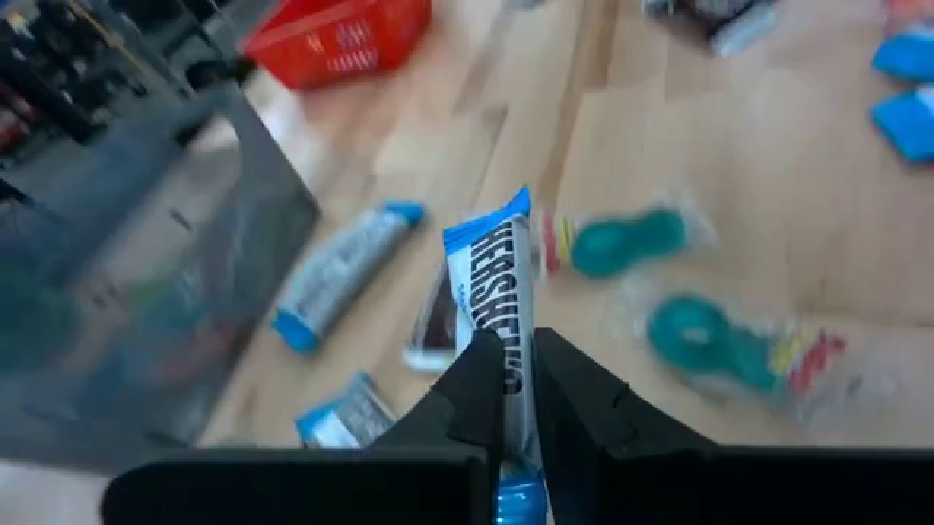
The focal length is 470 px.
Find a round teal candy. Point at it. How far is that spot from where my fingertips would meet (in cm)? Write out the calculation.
Where the fingertips would meet: pixel (515, 349), depth ≈ 11.0 cm
Round teal candy: pixel (618, 241), depth ≈ 18.8 cm
Forward = object depth - fingertip depth = 18.8 - 11.0 = 7.8 cm
Right of the fingertips ≈ 4.8 cm
Down from the fingertips ≈ -2.9 cm
Total distance = sqrt(forward^2 + right^2 + down^2) = sqrt(7.8^2 + 4.8^2 + (-2.9)^2) = 9.6 cm
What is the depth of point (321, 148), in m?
0.35
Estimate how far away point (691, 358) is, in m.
0.15
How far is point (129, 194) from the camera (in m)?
0.32
